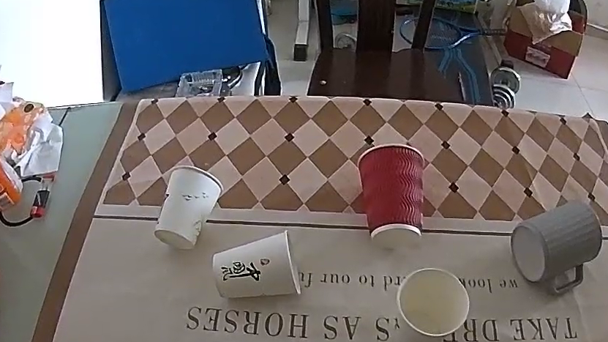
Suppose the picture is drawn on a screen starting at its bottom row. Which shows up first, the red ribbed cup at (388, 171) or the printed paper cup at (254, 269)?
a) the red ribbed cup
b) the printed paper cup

b

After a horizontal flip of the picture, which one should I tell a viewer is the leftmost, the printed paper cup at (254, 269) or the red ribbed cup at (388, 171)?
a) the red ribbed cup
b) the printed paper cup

a

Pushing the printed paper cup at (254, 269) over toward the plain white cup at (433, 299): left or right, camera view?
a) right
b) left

a

